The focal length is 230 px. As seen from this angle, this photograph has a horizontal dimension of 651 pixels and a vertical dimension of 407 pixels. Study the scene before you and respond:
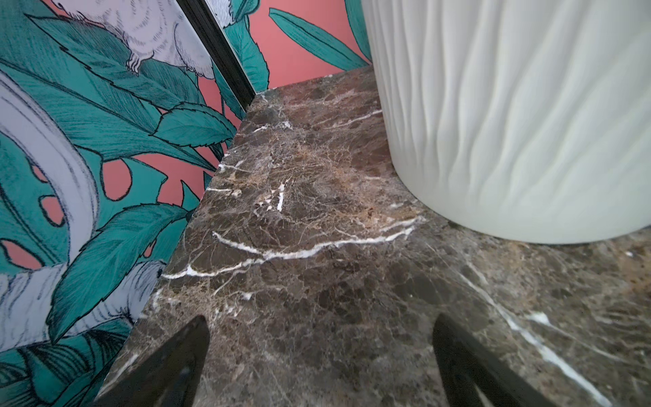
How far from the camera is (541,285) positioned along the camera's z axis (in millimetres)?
153

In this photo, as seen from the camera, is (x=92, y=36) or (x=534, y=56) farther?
(x=92, y=36)

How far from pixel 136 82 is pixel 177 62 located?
8.5 centimetres

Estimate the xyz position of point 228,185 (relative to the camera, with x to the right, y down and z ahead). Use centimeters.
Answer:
(-12.9, -1.5, 32.4)

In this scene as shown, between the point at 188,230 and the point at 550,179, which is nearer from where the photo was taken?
the point at 550,179

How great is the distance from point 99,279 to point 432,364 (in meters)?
0.342

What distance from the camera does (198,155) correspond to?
396mm

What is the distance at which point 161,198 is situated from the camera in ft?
1.086

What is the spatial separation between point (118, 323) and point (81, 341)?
35 mm

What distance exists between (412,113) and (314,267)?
14.5 centimetres

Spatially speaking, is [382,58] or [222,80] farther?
[222,80]

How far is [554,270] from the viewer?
0.155 meters

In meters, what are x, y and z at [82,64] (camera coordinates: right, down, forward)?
(-0.263, -0.136, 0.253)

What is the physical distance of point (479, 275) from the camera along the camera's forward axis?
168 millimetres

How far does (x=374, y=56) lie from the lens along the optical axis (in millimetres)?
161

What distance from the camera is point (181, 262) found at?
269mm

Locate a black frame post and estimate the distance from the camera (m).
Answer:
(218, 49), 0.427 m

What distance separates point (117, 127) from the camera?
11.13 inches
